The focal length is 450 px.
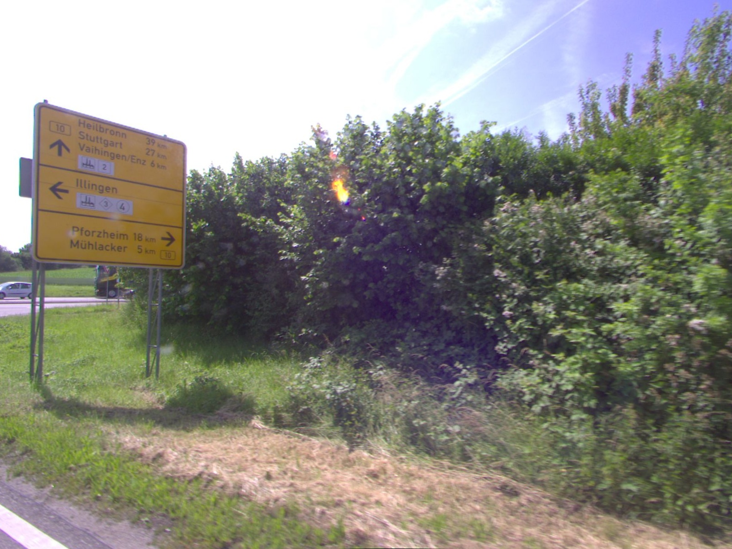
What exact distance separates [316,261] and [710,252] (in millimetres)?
6765

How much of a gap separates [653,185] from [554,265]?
2.14 metres

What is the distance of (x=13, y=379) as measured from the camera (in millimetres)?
7807

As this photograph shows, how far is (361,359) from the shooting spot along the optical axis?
750cm

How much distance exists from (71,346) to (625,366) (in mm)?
12819

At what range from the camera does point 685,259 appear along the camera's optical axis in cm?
434

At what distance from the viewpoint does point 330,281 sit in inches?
339

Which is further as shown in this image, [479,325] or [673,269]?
[479,325]

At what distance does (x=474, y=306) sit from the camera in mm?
6478

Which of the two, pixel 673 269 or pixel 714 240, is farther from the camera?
pixel 673 269

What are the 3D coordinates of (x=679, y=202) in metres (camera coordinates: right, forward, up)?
(3.52, 4.87, 0.78)

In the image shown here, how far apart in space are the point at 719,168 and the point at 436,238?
4.04m

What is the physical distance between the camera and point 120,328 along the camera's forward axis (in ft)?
50.0

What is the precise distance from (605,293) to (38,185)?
28.5 ft

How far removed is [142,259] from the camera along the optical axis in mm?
8833

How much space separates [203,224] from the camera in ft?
37.9

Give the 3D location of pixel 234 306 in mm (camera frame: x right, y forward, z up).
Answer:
(-3413, 11991, -808)

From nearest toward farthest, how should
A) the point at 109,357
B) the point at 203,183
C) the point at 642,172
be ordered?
the point at 642,172 < the point at 109,357 < the point at 203,183

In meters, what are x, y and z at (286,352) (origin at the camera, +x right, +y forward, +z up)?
(-1.67, 9.55, -1.59)

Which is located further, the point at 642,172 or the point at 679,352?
the point at 642,172

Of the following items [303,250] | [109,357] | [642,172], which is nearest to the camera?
[642,172]

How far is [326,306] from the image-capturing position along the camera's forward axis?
8.55 meters

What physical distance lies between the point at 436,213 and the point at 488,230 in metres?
1.32
